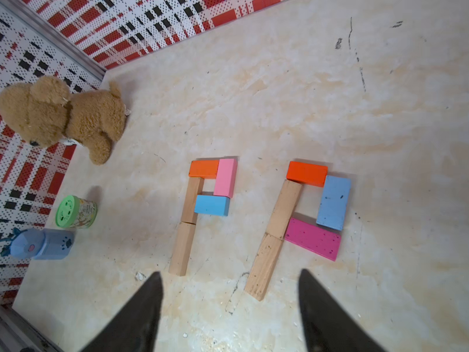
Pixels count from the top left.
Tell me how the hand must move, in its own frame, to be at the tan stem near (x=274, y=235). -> Right 6.3 cm, then down 10.0 cm, then forward 14.0 cm
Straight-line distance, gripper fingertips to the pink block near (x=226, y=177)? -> Around 23.5 cm
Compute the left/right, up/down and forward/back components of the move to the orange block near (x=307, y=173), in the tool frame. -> Right 11.0 cm, then down 3.5 cm, then forward 18.2 cm
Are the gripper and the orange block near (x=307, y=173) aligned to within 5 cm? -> Nope
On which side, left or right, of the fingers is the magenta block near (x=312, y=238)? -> Right
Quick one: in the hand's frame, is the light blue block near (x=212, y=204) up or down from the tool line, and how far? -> Down 9.8 cm
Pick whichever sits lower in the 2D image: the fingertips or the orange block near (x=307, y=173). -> The fingertips
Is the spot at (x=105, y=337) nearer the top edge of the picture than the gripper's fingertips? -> Nope
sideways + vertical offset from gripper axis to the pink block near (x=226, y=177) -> Left 0.2 cm, then down 6.3 cm
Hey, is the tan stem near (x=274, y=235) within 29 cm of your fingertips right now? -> Yep
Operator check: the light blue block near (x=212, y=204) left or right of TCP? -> Left
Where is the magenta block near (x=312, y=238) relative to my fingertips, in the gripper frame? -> Right 10.5 cm, then down 8.8 cm, then forward 12.2 cm
